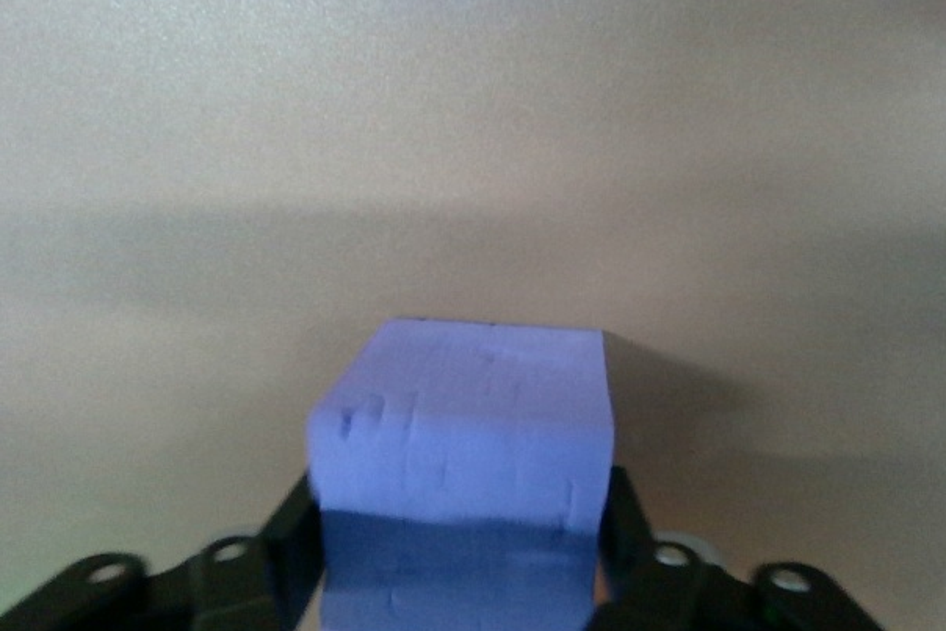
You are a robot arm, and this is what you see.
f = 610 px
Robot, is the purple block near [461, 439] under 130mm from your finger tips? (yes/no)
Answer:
yes
